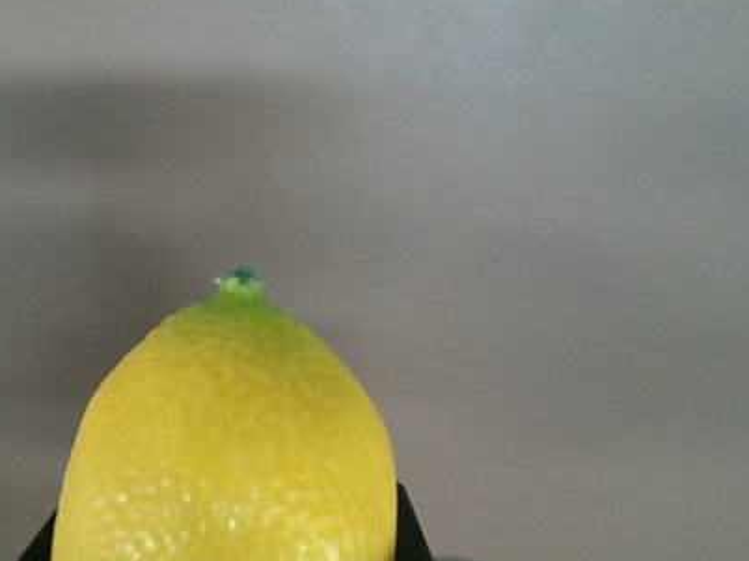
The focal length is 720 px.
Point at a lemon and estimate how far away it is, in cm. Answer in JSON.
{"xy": [224, 541], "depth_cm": 10.3}
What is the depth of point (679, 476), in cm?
27.9
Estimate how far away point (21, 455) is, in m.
0.282
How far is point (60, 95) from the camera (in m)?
0.245
